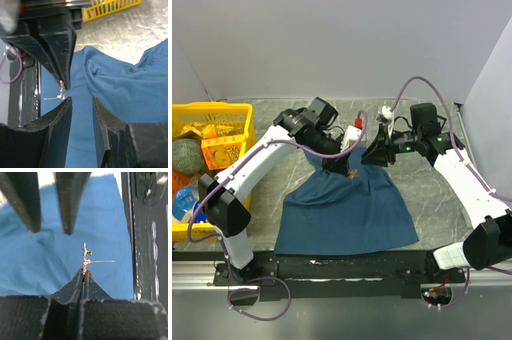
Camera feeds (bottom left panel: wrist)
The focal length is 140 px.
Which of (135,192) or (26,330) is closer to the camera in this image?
(26,330)

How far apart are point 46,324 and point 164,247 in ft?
1.52

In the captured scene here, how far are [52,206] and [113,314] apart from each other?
369 mm

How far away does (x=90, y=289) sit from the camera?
0.296 feet

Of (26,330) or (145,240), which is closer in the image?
(26,330)

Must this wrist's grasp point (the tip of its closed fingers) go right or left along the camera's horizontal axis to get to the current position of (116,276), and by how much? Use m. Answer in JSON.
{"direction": "right", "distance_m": 0.091}

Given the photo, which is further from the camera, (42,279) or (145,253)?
(145,253)

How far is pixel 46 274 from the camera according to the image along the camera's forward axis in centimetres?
29.1

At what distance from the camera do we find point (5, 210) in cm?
30.5

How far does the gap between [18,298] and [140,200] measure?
451 mm

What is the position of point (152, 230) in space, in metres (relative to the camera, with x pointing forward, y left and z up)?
(0.409, -0.209, 0.077)

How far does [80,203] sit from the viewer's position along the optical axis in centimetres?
37.4

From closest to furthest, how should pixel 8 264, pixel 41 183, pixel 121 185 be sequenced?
pixel 8 264, pixel 41 183, pixel 121 185

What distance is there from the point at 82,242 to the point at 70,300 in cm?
30.7

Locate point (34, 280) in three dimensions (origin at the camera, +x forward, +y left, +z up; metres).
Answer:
(0.280, 0.099, -0.049)

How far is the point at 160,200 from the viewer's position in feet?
1.35

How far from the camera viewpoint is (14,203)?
0.08 metres

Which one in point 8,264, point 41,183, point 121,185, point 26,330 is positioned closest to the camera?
point 26,330

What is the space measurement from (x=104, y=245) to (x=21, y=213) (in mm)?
308

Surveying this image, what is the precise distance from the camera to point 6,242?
28.3 centimetres

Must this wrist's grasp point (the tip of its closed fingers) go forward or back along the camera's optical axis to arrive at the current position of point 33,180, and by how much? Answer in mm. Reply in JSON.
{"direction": "back", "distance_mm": 53}

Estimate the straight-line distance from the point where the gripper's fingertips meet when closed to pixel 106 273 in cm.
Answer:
24.5

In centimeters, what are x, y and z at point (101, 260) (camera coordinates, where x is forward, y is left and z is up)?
(38.1, -4.8, -1.3)

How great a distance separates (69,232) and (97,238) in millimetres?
281

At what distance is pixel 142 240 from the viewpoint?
40.6cm

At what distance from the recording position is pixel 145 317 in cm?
3.0

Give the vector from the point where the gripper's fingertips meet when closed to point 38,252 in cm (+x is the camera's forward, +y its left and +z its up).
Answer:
(14.5, 9.7, 2.6)
